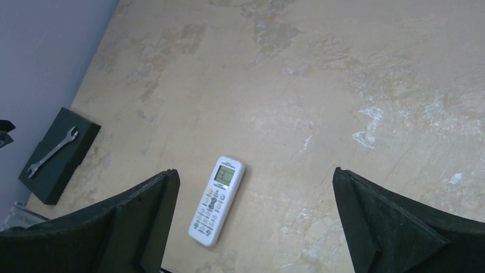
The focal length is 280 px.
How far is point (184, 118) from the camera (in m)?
0.548
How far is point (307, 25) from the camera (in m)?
0.501
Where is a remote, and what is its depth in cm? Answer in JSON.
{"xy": [215, 203], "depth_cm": 42.6}
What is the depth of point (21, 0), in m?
0.668
